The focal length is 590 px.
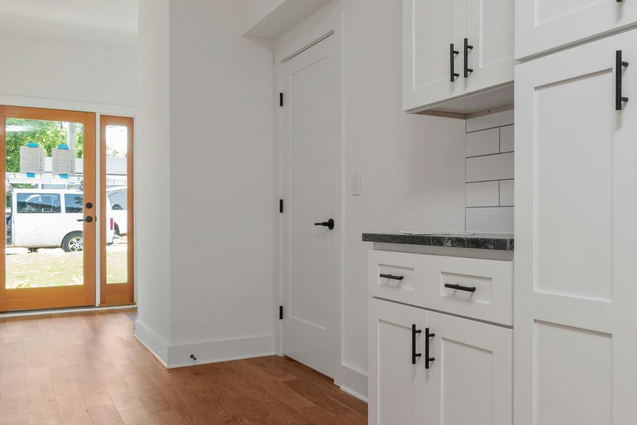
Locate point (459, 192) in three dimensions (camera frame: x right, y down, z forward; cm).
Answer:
(63, -9, 260)

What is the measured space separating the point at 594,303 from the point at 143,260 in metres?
4.18

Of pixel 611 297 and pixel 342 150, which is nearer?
pixel 611 297

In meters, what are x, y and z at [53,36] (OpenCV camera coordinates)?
(-2.64, -1.75, 6.45)

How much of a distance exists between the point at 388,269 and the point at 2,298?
5484mm

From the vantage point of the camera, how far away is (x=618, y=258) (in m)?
1.25

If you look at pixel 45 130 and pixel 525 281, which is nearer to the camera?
pixel 525 281

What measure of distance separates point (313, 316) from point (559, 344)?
2488 mm

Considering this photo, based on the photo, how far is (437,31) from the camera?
209 cm

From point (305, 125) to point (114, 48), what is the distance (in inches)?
149

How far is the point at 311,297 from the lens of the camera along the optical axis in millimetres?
3813

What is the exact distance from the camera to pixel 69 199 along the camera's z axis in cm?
658

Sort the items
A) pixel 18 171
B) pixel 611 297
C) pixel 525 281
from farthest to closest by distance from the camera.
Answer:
pixel 18 171 → pixel 525 281 → pixel 611 297

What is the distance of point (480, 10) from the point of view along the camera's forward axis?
6.16 feet

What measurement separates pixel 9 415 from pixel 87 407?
35cm

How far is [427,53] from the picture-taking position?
84.5 inches

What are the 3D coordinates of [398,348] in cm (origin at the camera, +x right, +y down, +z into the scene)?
(28, 48, 203)

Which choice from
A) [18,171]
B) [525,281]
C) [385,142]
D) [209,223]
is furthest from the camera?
[18,171]

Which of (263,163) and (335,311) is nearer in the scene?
(335,311)

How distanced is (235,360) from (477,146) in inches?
94.6

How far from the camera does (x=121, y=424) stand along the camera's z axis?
2833 mm

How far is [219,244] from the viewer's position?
4.20 meters

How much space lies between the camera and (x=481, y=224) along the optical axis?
8.08 ft
